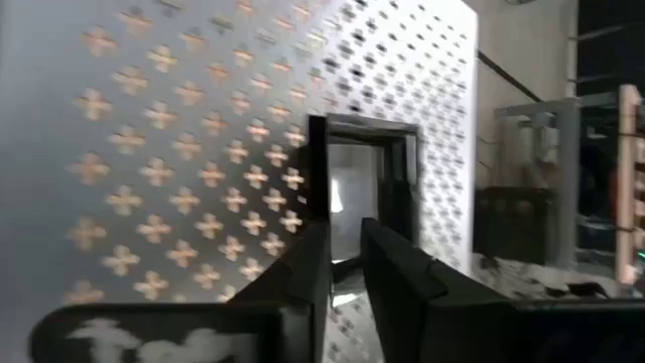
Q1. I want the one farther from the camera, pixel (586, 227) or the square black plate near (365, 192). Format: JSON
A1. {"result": "pixel (586, 227)"}

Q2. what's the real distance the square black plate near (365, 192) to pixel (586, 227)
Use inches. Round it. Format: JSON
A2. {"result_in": 100}

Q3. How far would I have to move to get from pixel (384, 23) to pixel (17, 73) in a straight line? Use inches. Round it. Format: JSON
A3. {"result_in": 6}

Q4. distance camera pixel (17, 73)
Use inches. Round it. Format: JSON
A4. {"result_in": 3}

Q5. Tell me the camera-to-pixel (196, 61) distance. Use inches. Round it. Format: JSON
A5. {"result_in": 4}

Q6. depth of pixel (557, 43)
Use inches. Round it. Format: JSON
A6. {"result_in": 134}

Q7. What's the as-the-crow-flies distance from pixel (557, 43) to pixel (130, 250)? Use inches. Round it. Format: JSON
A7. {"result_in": 174}

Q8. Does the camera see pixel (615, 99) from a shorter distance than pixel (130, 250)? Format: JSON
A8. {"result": false}

